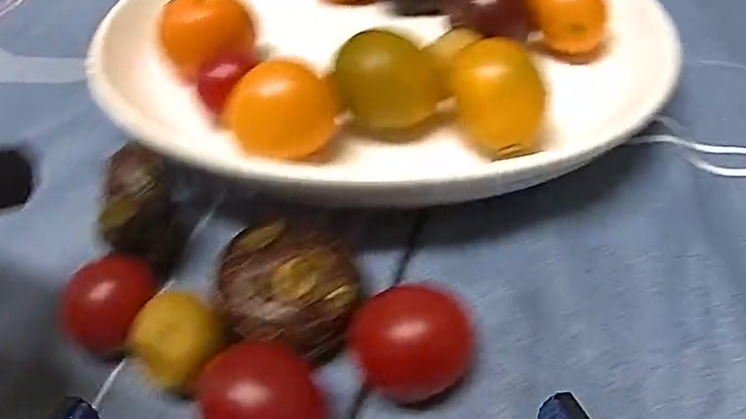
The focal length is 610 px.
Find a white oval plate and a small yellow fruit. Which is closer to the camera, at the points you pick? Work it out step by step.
White oval plate: pixel (643, 60), depth ≈ 21.9 cm
Small yellow fruit: pixel (175, 336), depth ≈ 15.2 cm
Depths: 15.2 < 21.9
Closer: small yellow fruit
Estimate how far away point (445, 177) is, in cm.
16.0
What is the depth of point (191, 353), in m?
0.15
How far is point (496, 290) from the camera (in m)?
0.17
